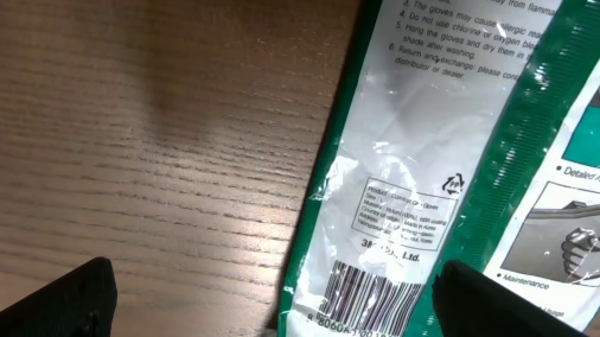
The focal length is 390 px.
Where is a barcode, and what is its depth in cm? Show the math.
Position in the image: (369, 304)
Opposite edges: (327, 289), (410, 313)
Apparent size = √((410 - 327)² + (313 - 289)²) = 86 px
Physical size ≈ 3.6 cm
Depth = focal length × physical size / apparent size = 390 × 3.6 / 86 = 16.3 cm
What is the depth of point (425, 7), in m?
0.119
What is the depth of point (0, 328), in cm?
6.2
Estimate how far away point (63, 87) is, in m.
0.136
